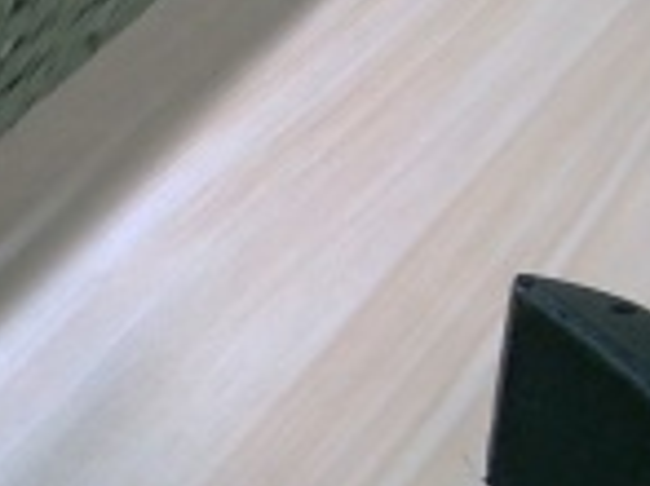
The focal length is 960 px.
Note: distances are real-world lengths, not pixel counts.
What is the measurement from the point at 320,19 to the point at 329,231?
2.16 inches

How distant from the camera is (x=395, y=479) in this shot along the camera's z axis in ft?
0.626

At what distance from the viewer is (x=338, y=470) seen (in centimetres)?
18.7

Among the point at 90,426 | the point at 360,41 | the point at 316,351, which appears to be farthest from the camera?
the point at 360,41

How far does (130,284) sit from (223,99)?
4.9cm

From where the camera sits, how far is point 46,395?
0.173 metres

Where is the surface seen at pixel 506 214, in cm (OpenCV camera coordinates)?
(3.8, -0.6, 22.5)

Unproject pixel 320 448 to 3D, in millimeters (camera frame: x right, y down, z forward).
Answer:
(-1, 39, 188)

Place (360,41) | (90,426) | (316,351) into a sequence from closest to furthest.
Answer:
(90,426), (316,351), (360,41)

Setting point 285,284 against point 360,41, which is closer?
point 285,284

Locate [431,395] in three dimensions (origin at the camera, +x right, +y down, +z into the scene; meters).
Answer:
(0.020, 0.030, 0.200)

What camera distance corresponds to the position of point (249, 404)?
186mm

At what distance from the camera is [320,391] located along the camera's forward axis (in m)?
0.192

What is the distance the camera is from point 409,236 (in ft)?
0.702

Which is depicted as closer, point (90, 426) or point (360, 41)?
point (90, 426)

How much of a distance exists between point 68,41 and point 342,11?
7.2 centimetres

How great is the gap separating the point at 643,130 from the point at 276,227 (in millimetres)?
96

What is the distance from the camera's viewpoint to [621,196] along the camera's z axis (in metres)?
0.238

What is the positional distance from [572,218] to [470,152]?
2.6 cm

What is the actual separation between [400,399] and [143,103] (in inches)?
3.19

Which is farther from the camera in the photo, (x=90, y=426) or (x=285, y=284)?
(x=285, y=284)

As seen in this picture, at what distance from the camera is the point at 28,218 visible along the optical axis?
185 millimetres

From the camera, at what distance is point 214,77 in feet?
0.701
